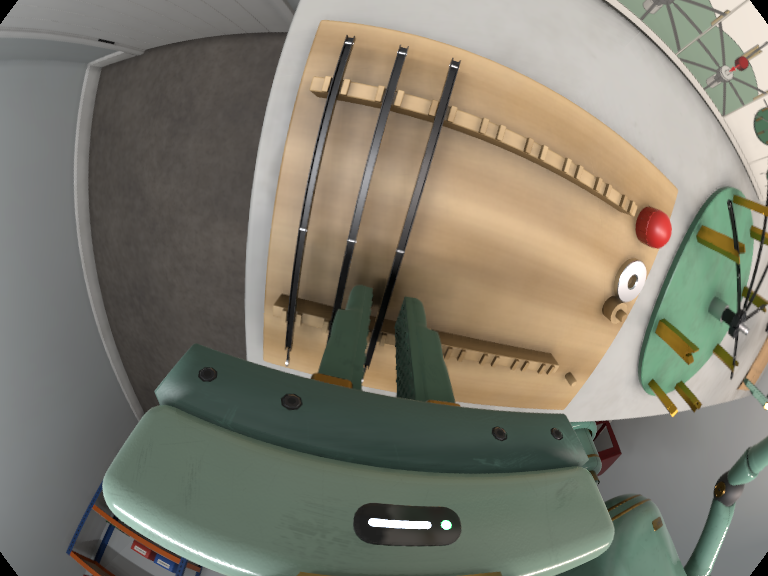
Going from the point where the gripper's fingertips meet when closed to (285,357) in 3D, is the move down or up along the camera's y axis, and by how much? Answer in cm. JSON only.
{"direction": "down", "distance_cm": 4.0}

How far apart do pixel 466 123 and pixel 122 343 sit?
86.53 inches

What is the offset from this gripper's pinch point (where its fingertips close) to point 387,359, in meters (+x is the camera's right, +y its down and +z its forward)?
(0.002, 0.039, 0.037)

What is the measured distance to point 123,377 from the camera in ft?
4.525

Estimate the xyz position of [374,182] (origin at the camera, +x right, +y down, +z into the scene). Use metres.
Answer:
(-0.005, -0.055, 0.140)

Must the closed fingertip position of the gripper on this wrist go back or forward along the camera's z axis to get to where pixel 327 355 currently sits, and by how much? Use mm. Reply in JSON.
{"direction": "back", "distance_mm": 62}

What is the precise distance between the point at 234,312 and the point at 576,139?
1.299 m

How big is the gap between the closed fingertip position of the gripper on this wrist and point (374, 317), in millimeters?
22

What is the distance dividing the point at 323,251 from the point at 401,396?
9.3 centimetres

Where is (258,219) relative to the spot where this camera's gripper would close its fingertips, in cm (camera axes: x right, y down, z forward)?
(-8.2, -5.5, 1.4)

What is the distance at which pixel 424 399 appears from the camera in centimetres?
8.4

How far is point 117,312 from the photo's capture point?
1.176 meters

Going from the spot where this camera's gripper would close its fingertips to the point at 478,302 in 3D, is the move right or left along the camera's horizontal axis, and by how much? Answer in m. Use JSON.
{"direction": "right", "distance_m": 0.059}

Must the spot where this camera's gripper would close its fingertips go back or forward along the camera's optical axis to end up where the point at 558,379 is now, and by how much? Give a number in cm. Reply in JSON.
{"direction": "forward", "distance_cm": 4.8}

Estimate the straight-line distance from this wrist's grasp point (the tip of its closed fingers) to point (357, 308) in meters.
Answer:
0.031

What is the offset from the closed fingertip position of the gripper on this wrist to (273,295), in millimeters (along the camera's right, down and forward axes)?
(-71, -6, 17)

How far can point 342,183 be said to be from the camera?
5.52 inches

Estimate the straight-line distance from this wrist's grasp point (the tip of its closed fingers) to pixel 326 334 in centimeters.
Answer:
5.2

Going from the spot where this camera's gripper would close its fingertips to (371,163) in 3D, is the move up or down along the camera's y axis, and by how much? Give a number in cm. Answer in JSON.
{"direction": "up", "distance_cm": 6.8}

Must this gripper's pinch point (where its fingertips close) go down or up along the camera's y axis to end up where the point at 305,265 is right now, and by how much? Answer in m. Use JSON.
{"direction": "up", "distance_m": 0.024}
